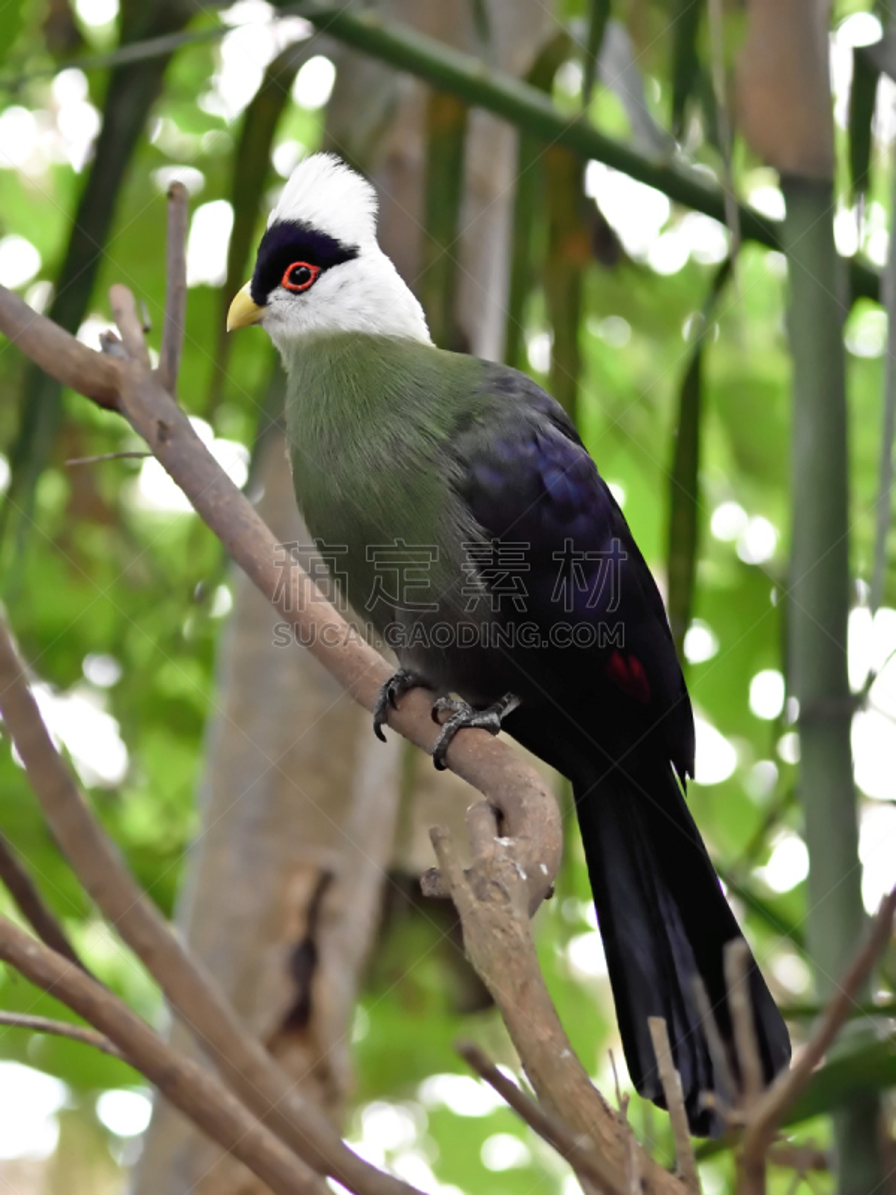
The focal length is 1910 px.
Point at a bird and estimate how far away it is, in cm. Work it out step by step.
Pixel: (504, 602)
Edge pixels: (287, 184), (765, 1080)
Size in pixels = sqrt((765 - 287)^2 + (1080 - 184)^2) = 1016 px
Actual size ≈ 39.0 cm
Depth = focal length * actual size / size in pixels = 1910 * 39.0 / 1016 = 73.3 cm
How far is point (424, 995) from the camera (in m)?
1.04
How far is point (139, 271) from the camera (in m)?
1.02
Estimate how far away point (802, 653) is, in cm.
65.7
